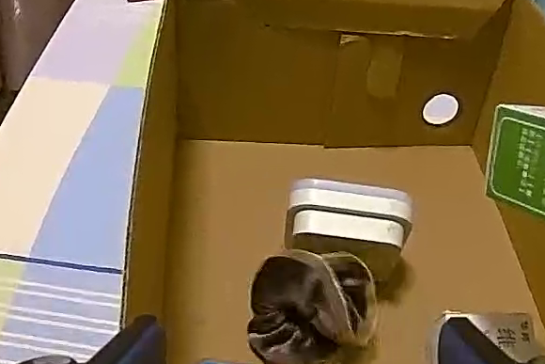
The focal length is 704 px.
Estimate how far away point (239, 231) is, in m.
0.41
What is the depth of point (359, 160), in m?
0.46
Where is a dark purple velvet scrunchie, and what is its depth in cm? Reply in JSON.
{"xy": [312, 311], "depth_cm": 31.7}
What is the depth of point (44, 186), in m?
0.42
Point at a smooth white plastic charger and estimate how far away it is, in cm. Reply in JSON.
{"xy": [348, 215], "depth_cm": 34.4}
